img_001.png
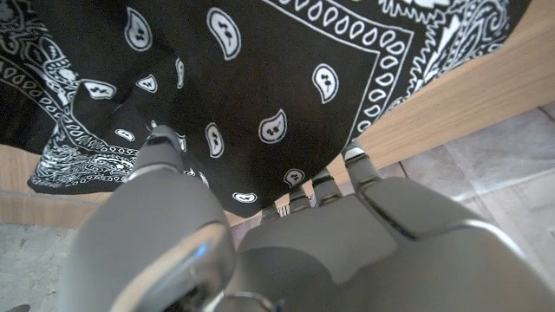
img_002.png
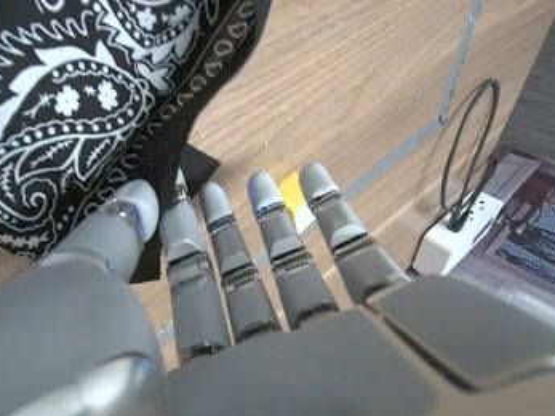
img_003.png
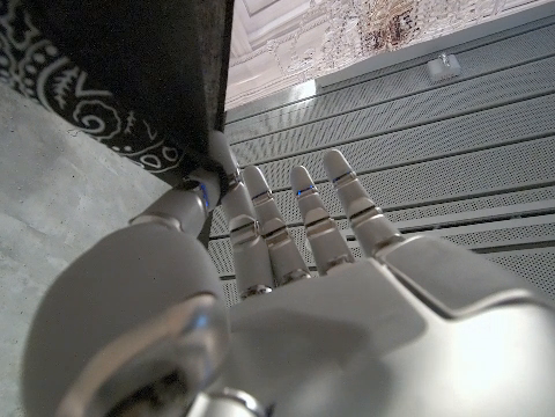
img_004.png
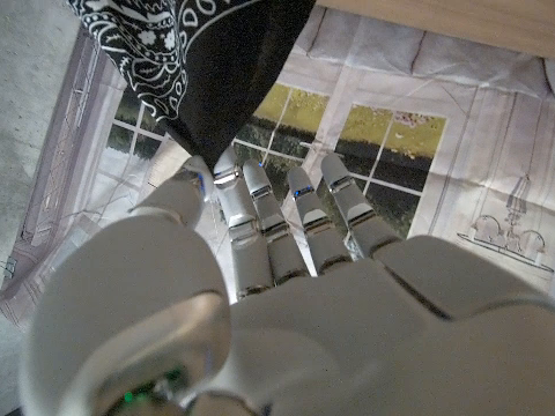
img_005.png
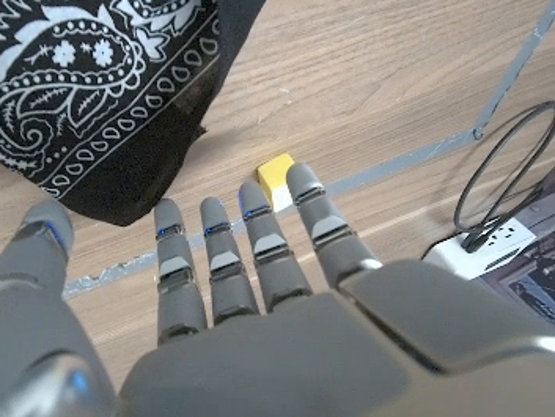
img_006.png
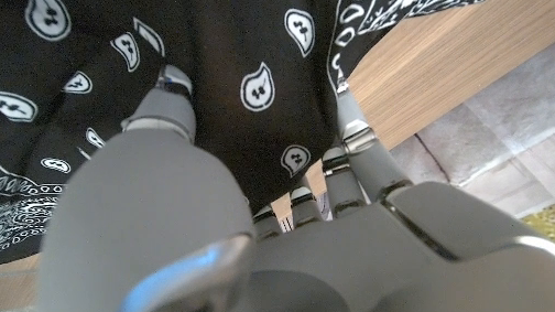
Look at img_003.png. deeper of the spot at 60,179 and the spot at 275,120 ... The spot at 275,120.
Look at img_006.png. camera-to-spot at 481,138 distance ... 341 mm.
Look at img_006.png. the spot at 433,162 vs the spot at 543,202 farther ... The spot at 433,162.
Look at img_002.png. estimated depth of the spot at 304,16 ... 218 mm.
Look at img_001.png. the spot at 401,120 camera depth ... 275 mm.
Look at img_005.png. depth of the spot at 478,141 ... 428 mm.
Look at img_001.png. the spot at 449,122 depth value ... 291 mm.
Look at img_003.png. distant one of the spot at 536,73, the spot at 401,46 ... The spot at 536,73.
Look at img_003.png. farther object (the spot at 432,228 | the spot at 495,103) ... The spot at 495,103.
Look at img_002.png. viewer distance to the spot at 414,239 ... 583 mm.
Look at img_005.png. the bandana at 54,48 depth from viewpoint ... 142 mm.
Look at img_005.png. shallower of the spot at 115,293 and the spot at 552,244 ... The spot at 115,293.
